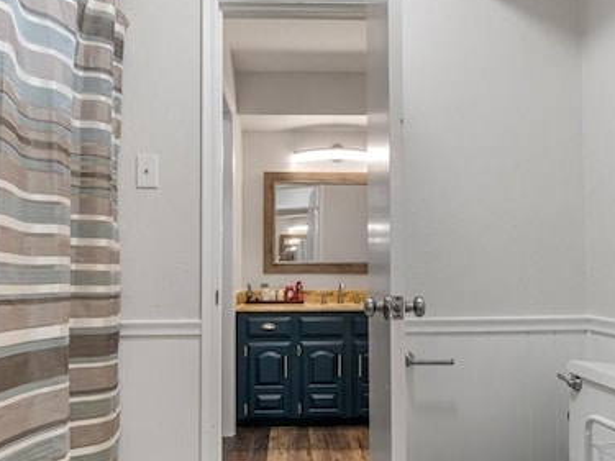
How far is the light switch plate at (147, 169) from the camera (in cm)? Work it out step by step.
Opposite edges: (147, 153), (147, 189)
Actual size ≈ 13.0 cm
Size in the image = 189 − 153 = 36 px
Focal length ≈ 520 px
Depth = focal length × actual size ÷ size in the image = 520 × 13.0 ÷ 36 = 187.8 cm
